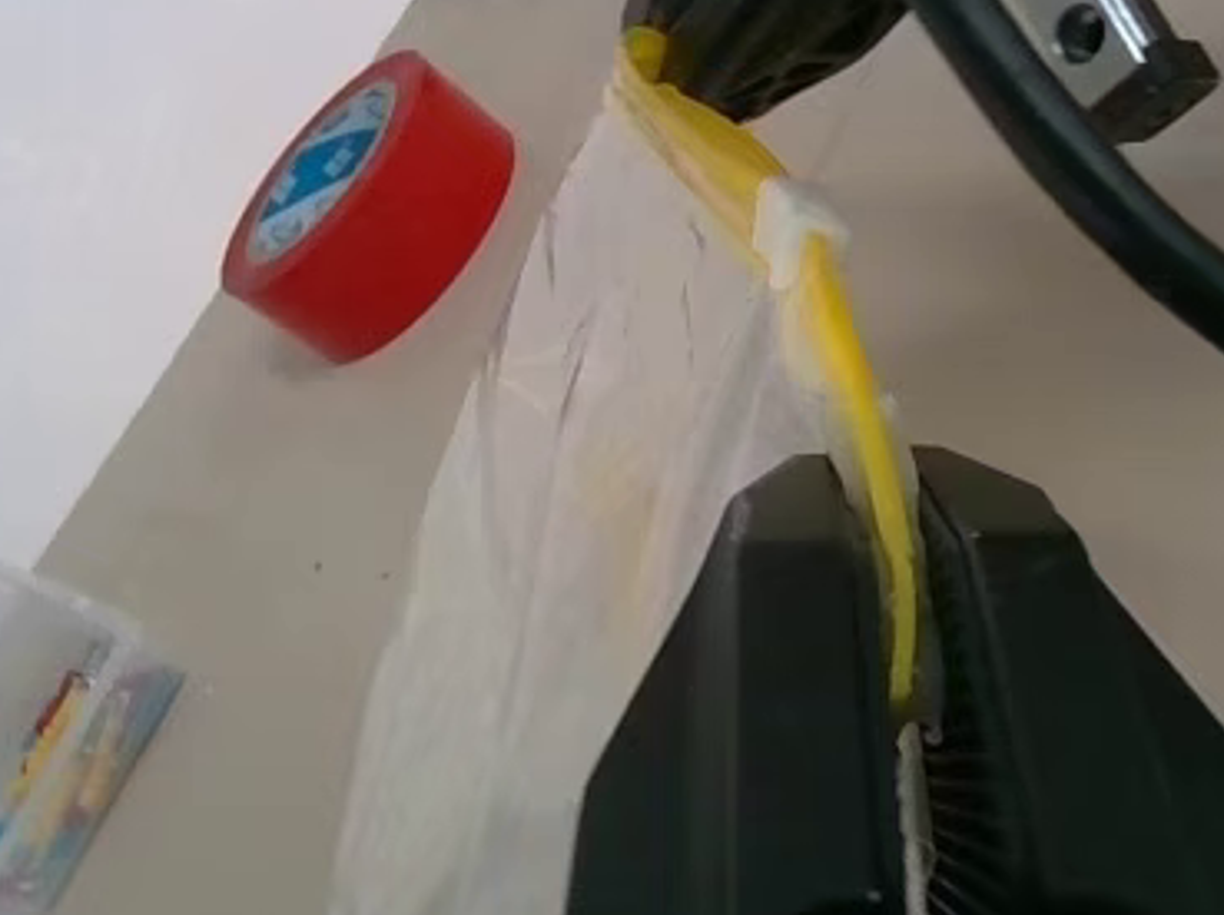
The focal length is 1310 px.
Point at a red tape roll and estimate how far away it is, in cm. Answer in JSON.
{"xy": [373, 207], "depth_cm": 44.4}
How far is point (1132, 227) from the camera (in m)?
0.085
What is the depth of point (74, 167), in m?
0.738
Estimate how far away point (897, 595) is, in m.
0.080
